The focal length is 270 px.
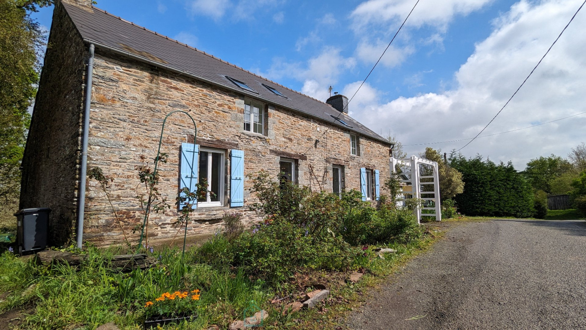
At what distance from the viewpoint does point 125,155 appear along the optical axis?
17.7ft

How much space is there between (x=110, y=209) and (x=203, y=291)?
3044mm

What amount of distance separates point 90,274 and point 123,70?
13.5 feet

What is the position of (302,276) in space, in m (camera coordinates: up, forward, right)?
(-1.64, 4.04, 0.14)

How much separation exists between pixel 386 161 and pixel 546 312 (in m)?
11.0

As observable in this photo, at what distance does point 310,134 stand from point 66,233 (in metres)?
7.11

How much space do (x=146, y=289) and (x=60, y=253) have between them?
5.04 ft

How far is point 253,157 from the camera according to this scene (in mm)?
7699

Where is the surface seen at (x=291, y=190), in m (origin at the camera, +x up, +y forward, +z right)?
(-0.45, 4.84, -0.03)

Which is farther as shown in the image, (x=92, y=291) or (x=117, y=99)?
(x=117, y=99)

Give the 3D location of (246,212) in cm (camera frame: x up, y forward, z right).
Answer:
(-127, 737, -126)

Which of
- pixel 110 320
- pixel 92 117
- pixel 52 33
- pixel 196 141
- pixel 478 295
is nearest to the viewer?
pixel 110 320

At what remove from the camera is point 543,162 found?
35.2 m

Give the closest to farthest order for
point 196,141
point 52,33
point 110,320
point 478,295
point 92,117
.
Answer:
point 110,320
point 478,295
point 92,117
point 196,141
point 52,33

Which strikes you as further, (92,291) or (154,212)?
(154,212)

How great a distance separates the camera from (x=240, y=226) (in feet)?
21.2

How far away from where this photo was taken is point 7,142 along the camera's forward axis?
10773 millimetres

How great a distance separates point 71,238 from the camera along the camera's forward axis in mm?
4812

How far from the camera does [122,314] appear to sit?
2838 mm

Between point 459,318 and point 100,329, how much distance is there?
361cm

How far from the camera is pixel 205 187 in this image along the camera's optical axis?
4.58 m

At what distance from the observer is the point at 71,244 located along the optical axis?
15.7 ft

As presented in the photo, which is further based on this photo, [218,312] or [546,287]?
[546,287]
